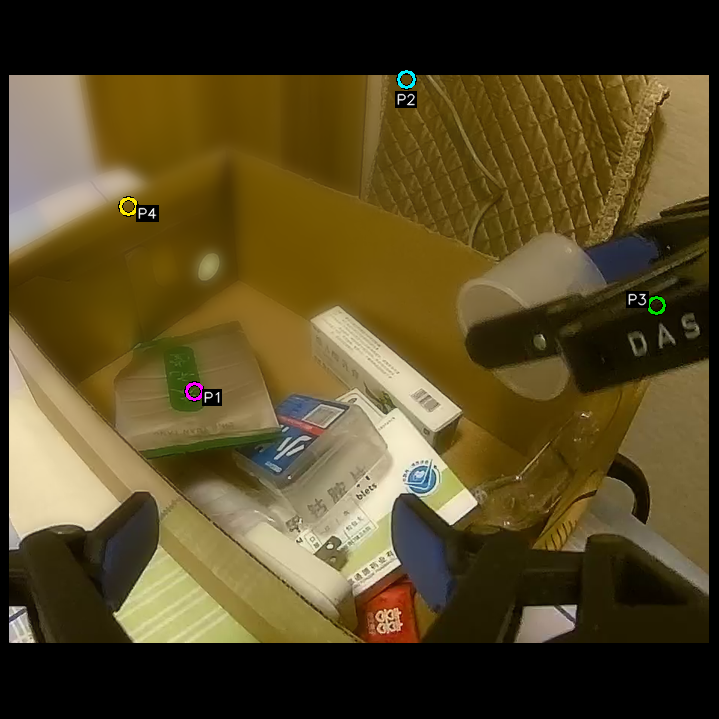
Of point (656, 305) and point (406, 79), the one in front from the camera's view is point (656, 305).
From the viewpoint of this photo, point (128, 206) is 13.7 inches away.
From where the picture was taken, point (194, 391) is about 11.6 inches away.
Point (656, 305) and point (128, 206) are 13.0 inches apart.
